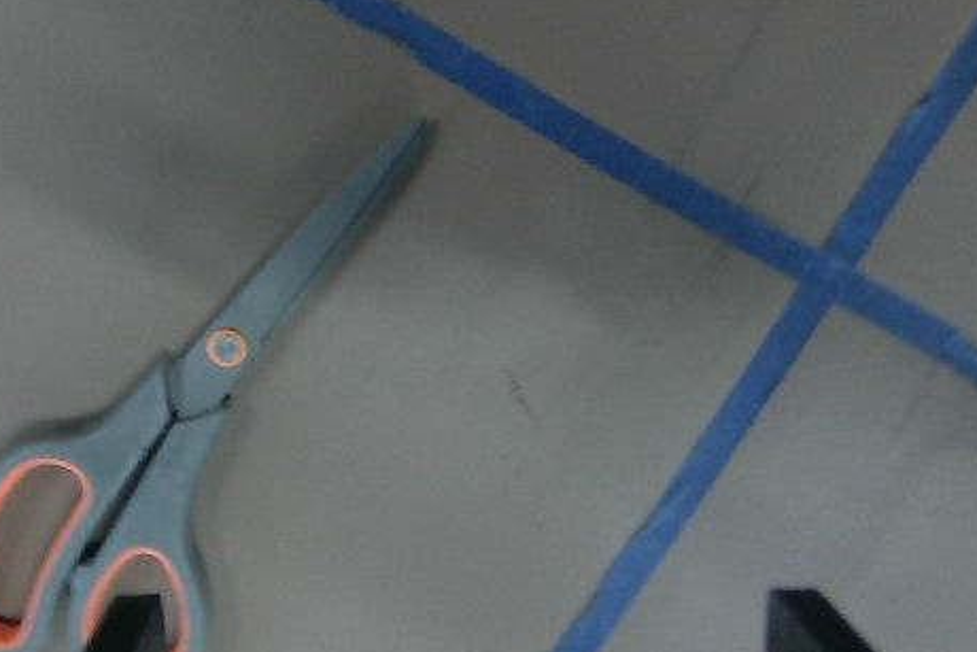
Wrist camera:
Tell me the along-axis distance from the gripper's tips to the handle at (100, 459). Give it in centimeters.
Depth-wise, along the approach, the handle at (100, 459) lies in front of the fingers by 11.6 centimeters.
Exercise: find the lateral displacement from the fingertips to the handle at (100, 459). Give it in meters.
The off-center distance of the handle at (100, 459) from the gripper centerline is 0.092 meters left.
